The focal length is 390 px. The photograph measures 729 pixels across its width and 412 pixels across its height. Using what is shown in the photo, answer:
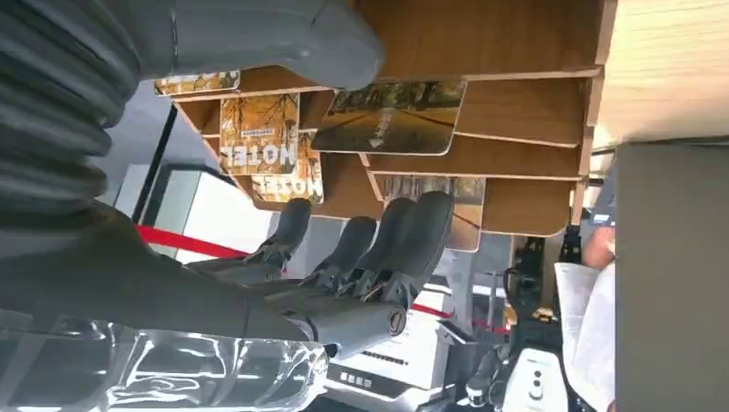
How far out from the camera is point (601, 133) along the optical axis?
1.098 feet

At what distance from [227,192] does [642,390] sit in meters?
3.720

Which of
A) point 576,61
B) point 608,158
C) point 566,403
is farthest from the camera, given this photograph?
point 566,403

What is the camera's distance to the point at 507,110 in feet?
0.520

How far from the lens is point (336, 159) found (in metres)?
0.240

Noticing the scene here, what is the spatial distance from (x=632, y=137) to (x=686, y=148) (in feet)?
0.129

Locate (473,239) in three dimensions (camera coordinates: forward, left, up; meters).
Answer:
(0.192, -0.054, -0.017)

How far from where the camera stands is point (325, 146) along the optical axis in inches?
5.57

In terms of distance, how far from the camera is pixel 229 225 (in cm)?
364.3

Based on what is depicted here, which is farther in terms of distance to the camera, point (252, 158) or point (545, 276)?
point (545, 276)

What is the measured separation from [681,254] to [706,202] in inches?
2.00

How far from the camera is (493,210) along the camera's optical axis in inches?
7.56

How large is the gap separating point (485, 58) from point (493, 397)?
7.110 ft

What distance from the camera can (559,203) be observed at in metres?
0.181

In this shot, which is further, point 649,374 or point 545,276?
point 545,276

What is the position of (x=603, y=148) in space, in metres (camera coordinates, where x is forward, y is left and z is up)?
(0.352, -0.218, 0.053)

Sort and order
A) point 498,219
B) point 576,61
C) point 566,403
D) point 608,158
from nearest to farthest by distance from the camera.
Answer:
point 576,61 → point 498,219 → point 608,158 → point 566,403

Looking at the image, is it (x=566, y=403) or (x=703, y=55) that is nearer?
(x=703, y=55)

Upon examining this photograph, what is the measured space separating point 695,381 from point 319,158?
9.78 inches

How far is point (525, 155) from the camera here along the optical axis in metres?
0.167

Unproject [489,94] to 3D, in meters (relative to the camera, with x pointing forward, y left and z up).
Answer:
(0.163, -0.052, 0.046)

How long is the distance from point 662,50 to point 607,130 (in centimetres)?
9.6

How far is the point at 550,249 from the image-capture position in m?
2.217
